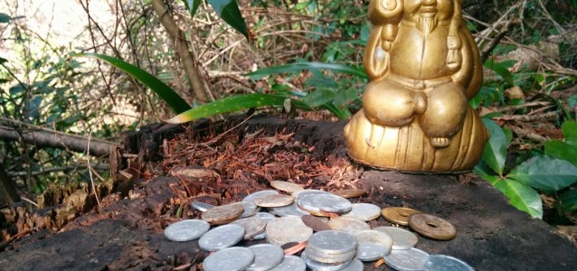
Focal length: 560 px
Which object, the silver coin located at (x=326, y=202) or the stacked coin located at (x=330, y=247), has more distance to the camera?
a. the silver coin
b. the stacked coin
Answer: a
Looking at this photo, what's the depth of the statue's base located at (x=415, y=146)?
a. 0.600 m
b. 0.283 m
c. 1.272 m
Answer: b
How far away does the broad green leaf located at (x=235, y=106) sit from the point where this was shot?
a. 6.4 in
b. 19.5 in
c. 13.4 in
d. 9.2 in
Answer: c
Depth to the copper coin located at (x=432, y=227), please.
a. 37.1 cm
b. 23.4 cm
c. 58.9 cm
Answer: b
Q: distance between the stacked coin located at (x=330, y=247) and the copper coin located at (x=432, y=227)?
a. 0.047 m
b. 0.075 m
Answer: a
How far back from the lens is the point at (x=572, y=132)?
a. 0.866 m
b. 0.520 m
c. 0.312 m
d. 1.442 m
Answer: c
